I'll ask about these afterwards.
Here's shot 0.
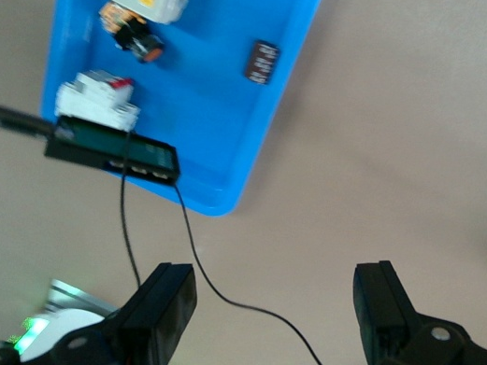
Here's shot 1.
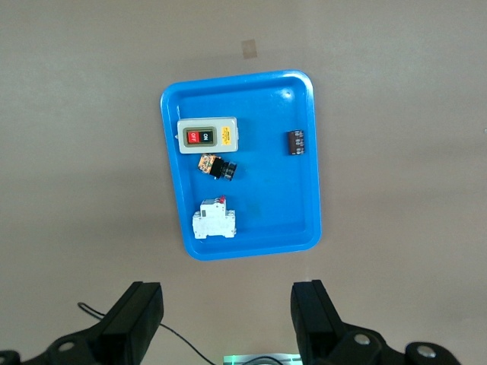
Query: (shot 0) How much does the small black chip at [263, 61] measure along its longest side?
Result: Around 1.7 inches long.
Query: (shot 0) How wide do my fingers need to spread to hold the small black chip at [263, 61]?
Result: It's about 1.1 inches across.
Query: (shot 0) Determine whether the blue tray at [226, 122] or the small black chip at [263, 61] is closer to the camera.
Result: Should be the small black chip.
